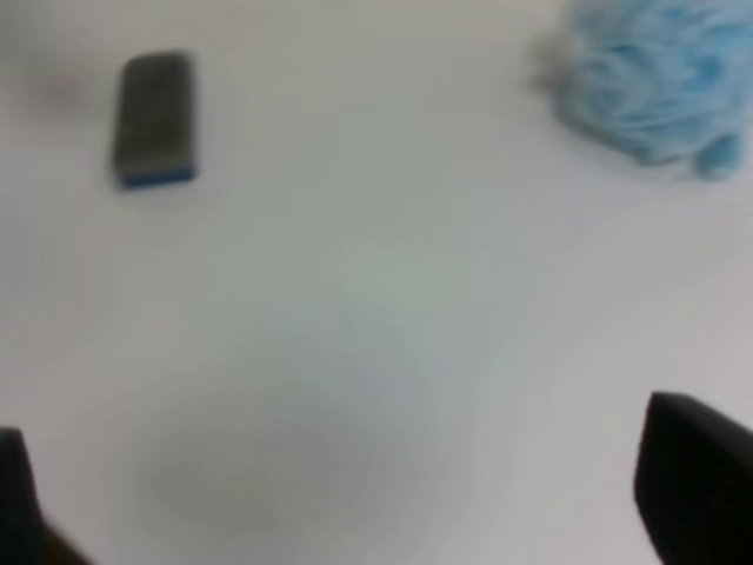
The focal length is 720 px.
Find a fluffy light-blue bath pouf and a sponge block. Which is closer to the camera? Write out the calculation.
Fluffy light-blue bath pouf: pixel (652, 84), depth ~ 44.4 cm
Sponge block: pixel (153, 118), depth ~ 52.5 cm
Depths: 44.4 < 52.5
Closer: fluffy light-blue bath pouf
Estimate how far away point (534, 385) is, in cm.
41.0
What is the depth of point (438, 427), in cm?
39.6
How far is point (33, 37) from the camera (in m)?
0.586
